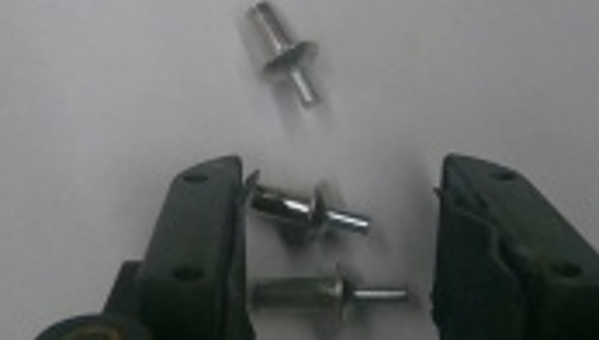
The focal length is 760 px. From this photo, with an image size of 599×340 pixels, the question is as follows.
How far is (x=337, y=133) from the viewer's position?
0.362 ft

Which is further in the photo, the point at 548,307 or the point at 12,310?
the point at 12,310

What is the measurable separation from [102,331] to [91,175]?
1.77 inches

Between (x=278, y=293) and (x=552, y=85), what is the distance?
0.164ft

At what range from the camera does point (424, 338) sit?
0.355 feet

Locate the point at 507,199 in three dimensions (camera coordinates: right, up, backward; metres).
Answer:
(0.022, -0.003, -0.081)

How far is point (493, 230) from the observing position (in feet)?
0.25

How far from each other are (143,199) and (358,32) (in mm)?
40

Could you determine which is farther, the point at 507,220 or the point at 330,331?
the point at 330,331

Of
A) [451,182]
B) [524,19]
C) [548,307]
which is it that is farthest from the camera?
[524,19]

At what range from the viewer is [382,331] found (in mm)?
108

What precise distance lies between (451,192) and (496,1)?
0.125 feet

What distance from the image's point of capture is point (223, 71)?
0.364ft

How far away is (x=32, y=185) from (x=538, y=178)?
74 mm

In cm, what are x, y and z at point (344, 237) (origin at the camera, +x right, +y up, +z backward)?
(0.6, -1.0, -10.9)

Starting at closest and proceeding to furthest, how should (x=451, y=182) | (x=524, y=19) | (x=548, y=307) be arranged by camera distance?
(x=548, y=307)
(x=451, y=182)
(x=524, y=19)

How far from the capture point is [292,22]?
112mm

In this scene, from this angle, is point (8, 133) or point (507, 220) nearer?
point (507, 220)

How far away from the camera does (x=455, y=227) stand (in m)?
0.09

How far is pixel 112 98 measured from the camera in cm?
11.1

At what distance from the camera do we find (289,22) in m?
0.11

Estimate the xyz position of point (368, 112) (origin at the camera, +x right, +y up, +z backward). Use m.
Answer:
(0.010, 0.008, -0.111)

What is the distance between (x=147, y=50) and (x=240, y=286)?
0.143 ft
